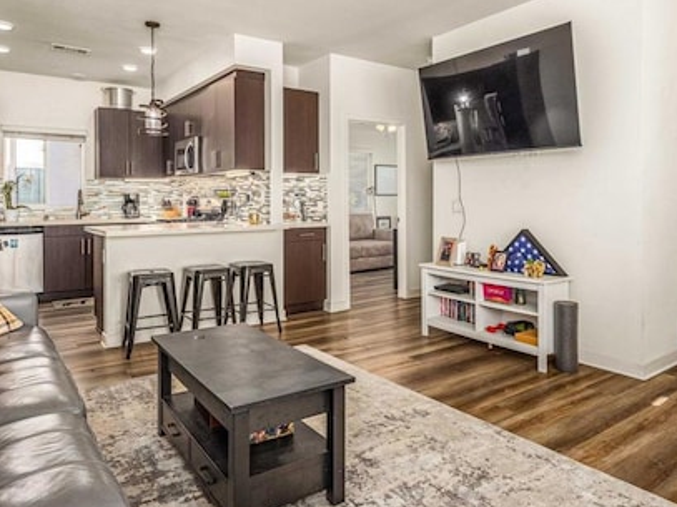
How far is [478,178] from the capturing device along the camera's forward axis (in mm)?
4708

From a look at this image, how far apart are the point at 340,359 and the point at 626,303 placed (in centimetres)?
211

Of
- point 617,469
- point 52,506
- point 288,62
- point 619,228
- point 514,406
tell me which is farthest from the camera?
point 288,62

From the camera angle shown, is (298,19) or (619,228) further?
(298,19)

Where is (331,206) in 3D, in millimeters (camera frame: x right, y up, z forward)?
(-72, 531, 5822)

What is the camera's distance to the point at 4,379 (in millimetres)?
2149

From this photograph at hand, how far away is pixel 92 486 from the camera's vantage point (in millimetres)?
1354

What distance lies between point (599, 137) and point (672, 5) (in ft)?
3.54

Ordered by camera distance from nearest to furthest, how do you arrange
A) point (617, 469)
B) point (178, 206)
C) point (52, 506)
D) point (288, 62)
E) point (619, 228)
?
point (52, 506) → point (617, 469) → point (619, 228) → point (288, 62) → point (178, 206)

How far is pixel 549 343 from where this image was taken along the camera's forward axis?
3758mm

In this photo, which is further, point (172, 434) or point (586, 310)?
point (586, 310)

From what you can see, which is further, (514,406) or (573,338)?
(573,338)

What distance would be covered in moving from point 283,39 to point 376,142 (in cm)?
505

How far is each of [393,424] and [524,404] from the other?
34.8 inches

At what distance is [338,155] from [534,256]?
2.54 metres

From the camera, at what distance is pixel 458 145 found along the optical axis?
4.49 metres

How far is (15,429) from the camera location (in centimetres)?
169

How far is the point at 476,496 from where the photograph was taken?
2.13m

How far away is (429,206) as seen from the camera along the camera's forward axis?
6.73m

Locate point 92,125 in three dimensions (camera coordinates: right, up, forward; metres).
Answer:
(-3.33, 1.74, 7.00)

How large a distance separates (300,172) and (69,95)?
143 inches

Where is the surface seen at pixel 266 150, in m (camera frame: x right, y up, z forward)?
(-0.74, 1.08, 5.39)

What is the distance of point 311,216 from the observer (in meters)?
5.90
